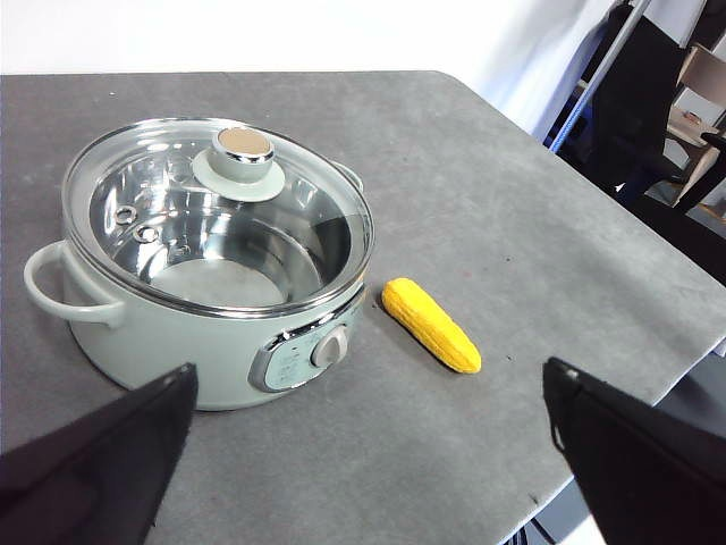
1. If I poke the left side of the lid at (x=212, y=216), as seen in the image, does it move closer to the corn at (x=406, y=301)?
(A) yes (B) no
A
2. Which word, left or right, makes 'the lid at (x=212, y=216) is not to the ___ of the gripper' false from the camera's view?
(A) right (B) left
B
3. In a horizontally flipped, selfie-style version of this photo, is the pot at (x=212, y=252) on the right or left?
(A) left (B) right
B
